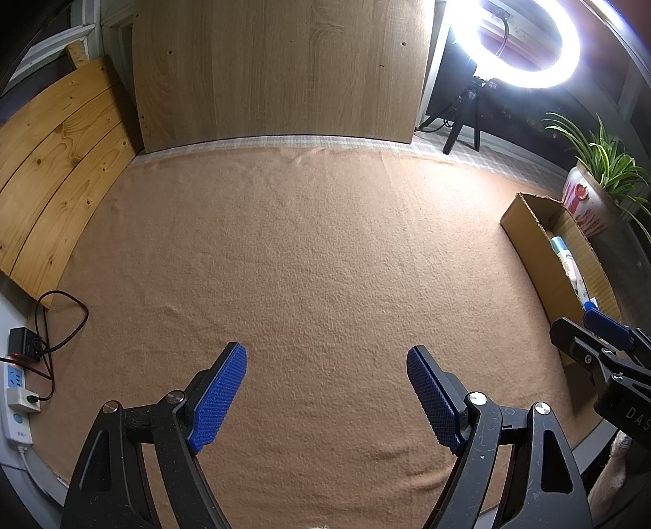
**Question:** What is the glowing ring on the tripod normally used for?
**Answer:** It is a ring light, used to light up a scene for photos or video.

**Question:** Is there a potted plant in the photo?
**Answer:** Yes, there is a potted plant with long green leaves on the right.

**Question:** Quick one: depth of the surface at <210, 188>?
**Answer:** 0.314m

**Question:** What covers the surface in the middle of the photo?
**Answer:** A plain brown cloth

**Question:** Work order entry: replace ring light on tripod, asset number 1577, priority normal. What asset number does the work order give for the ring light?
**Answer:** The work order gives asset number 1577.

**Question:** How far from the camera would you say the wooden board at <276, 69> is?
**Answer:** 0.313m

